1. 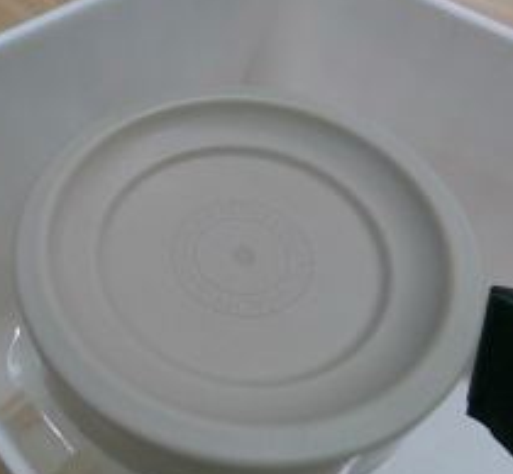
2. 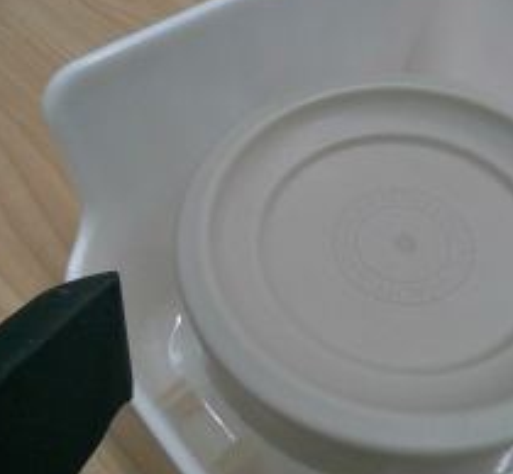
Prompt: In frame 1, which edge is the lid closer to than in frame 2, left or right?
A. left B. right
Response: A

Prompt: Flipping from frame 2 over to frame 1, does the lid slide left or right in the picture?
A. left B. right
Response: A

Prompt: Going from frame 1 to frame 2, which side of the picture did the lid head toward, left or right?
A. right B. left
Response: A

